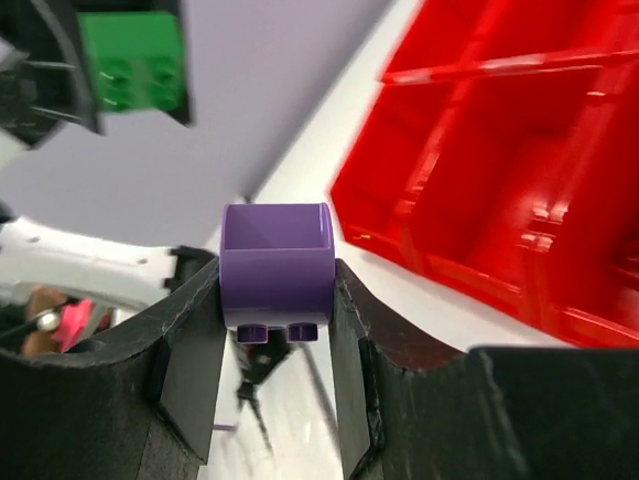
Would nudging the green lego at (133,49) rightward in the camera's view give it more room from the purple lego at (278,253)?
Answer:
no
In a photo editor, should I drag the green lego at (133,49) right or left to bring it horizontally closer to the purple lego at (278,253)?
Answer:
right
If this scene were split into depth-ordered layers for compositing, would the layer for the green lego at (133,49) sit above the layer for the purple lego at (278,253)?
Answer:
no
